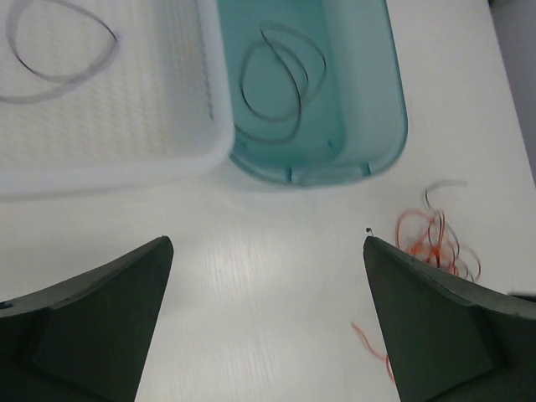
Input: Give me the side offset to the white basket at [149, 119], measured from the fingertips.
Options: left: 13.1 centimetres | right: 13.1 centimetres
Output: left: 13.1 centimetres
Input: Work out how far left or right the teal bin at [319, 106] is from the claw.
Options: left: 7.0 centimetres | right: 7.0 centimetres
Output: right: 7.0 centimetres
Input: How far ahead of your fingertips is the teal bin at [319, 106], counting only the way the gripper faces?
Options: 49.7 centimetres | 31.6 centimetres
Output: 31.6 centimetres
